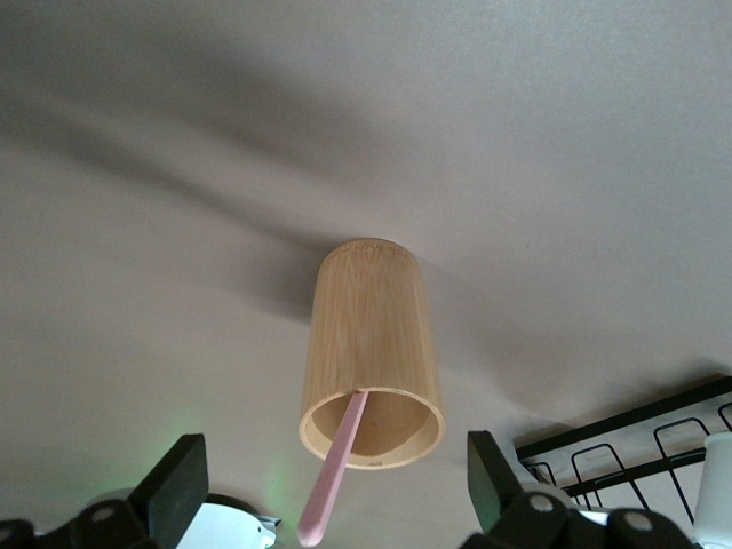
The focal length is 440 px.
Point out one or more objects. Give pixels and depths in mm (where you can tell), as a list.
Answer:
- pale-pink chopstick (335,469): 164 mm
- wire rack (641,447)
- wooden cylinder (370,350): 232 mm

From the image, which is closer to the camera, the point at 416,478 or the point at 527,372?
the point at 527,372

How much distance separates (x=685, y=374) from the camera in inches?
16.09

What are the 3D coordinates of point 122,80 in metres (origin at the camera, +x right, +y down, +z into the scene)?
(-0.133, -0.106, 0.237)

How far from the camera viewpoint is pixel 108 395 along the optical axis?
0.428m

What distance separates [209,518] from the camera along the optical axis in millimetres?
550

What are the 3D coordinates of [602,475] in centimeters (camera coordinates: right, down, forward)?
(27.8, 23.7, 52.1)

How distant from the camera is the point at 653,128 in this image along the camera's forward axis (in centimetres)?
25.6

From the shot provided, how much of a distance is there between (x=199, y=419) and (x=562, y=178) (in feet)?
1.327

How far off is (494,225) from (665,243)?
12.5 centimetres

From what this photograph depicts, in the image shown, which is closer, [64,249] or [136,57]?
[136,57]

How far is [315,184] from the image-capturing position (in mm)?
280

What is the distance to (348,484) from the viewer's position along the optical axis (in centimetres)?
55.5

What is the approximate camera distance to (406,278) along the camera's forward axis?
0.950 ft

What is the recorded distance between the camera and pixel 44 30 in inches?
8.72

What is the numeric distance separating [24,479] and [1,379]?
0.728ft

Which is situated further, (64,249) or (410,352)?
(64,249)

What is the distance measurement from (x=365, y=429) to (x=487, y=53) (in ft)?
0.750
